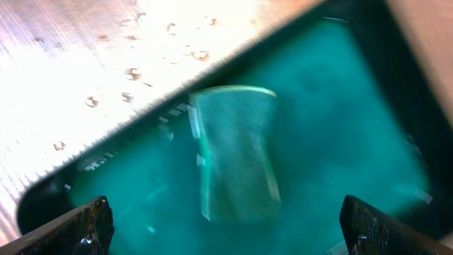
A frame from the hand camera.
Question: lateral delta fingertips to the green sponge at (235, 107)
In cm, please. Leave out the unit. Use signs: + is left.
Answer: -0.6

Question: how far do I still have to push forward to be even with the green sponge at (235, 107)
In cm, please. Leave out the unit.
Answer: 7.7

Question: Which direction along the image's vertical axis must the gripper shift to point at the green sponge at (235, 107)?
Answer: up

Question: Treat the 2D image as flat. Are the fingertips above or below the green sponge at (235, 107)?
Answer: below

